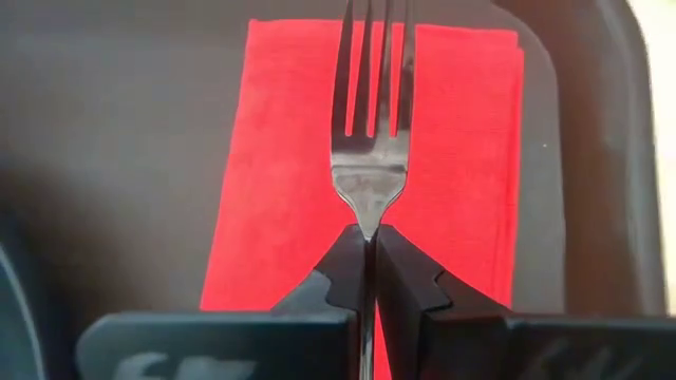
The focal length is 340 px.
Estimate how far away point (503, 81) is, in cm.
14.7
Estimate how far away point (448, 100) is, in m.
0.148
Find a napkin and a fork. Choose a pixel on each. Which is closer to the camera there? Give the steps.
Napkin: pixel (285, 215), depth ≈ 14.6 cm
Fork: pixel (370, 158), depth ≈ 10.7 cm
Depths: 10.7 < 14.6
Closer: fork
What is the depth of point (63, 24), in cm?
16.5
